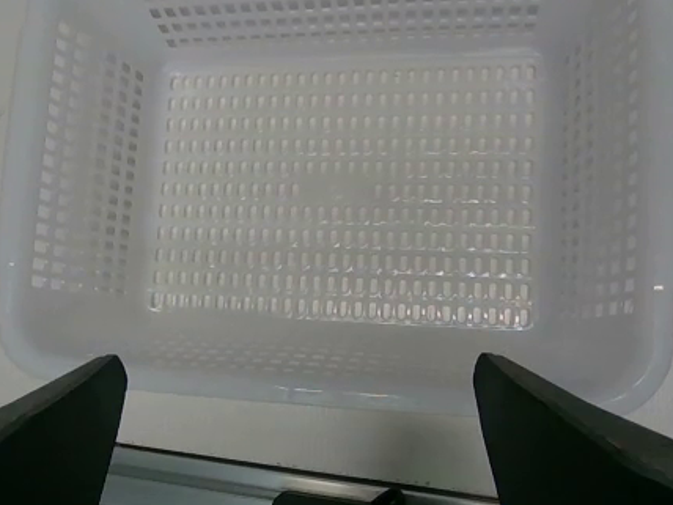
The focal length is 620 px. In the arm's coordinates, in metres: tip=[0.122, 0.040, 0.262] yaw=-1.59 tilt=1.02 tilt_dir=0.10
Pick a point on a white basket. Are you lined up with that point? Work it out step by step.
White basket: at (334, 156)
Spot straight below the gripper: (365, 372)
Gap right in the picture: about -0.027 m
Gap up in the picture: about 0.147 m
Picture right, in the arm's axes = (cos(yaw), sin(yaw)) = (cos(-1.59), sin(-1.59)) = (-0.019, -1.000)
Picture up, in the arm's axes = (-sin(yaw), cos(yaw)) = (1.000, -0.019)
Move = gap right * picture right + gap up * picture up = -0.027 * (-0.019, -1.000) + 0.147 * (1.000, -0.019) = (0.148, 0.024) m
Target = tip + move = (0.122, 0.040) + (0.148, 0.024) = (0.270, 0.064) m
Length of the move = sqrt(0.148^2 + 0.024^2) = 0.150 m
Lined up (within 0.02 m)? 0.150 >= 0.02, so no
